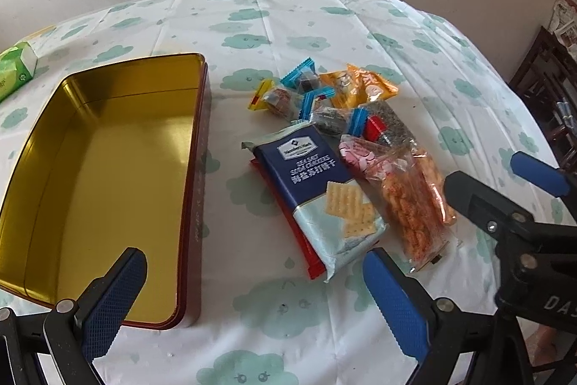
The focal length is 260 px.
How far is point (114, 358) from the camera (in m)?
0.136
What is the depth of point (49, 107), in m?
0.205
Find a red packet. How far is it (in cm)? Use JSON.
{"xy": [316, 268], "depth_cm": 17.1}
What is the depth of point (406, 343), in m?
0.062
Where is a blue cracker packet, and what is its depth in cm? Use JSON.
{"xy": [300, 163], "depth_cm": 19.0}
